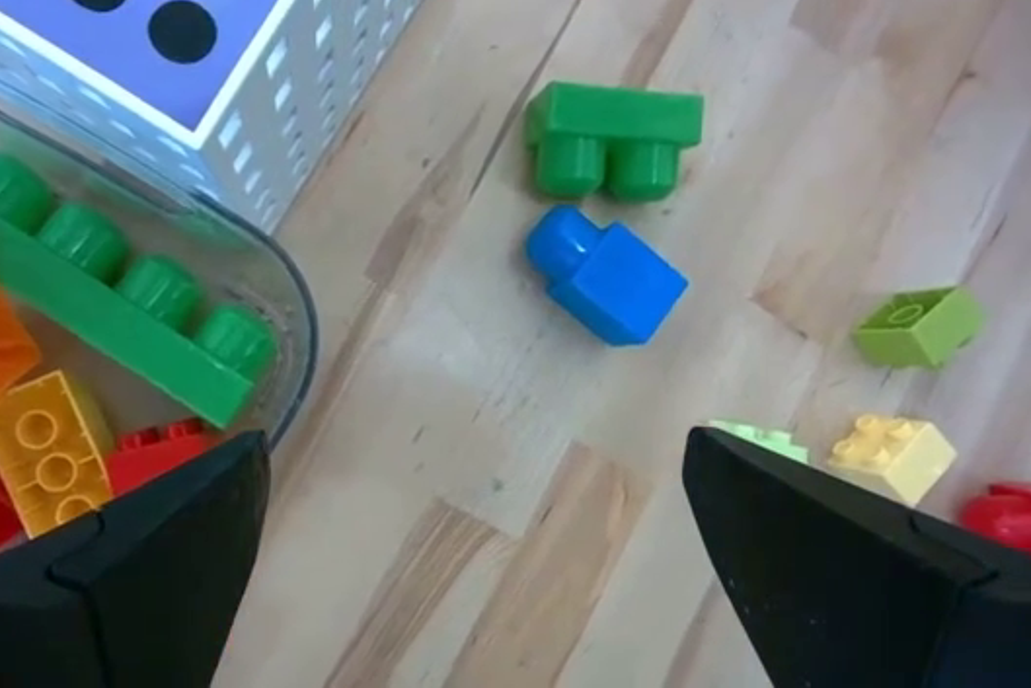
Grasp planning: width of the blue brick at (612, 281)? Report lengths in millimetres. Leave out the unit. 38
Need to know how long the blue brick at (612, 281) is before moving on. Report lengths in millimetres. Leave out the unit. 60
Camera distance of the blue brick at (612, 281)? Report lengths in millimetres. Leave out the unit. 239
